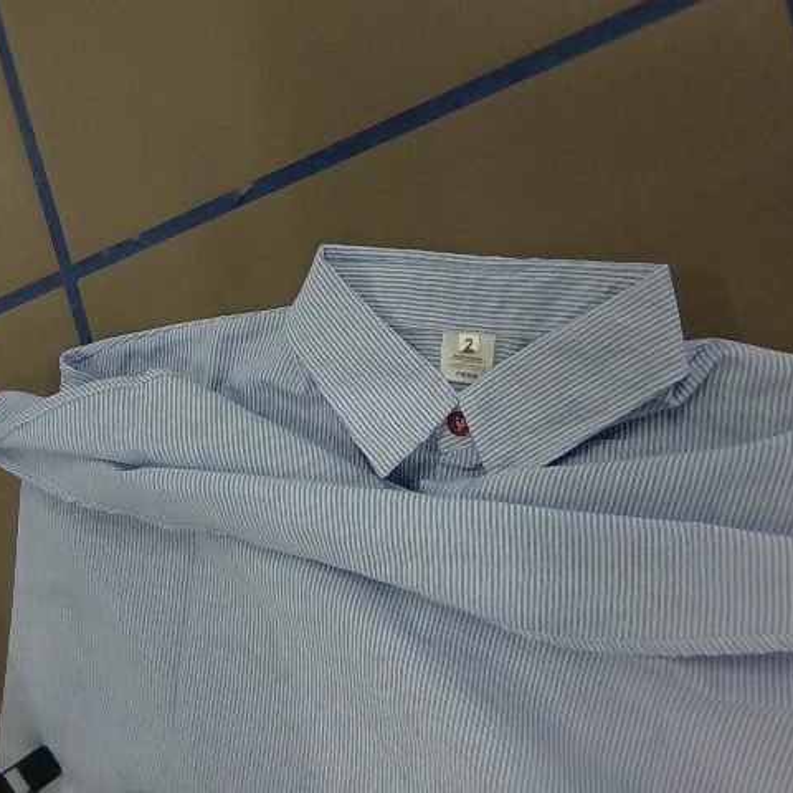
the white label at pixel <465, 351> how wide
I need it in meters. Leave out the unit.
0.023
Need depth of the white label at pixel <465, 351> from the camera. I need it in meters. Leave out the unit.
0.354
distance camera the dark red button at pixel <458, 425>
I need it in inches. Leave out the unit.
13.9
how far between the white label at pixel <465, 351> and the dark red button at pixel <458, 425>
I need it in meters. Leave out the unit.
0.035
